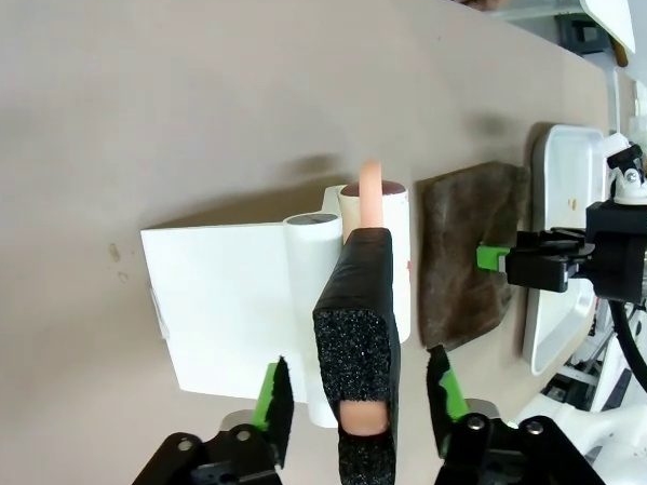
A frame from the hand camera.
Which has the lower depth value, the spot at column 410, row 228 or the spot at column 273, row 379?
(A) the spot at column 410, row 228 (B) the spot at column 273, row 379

(B) the spot at column 273, row 379

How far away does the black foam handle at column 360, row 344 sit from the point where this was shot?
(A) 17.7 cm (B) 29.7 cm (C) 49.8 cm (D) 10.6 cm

(D) 10.6 cm

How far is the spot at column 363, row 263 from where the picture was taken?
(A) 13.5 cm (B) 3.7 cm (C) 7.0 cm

(A) 13.5 cm

